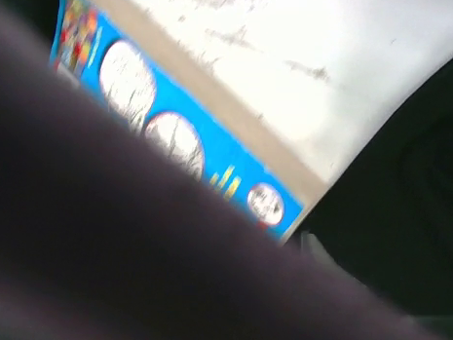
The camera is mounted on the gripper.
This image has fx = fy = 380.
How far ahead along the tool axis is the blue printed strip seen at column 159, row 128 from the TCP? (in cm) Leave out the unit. 8.6
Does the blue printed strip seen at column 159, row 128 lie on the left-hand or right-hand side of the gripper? left
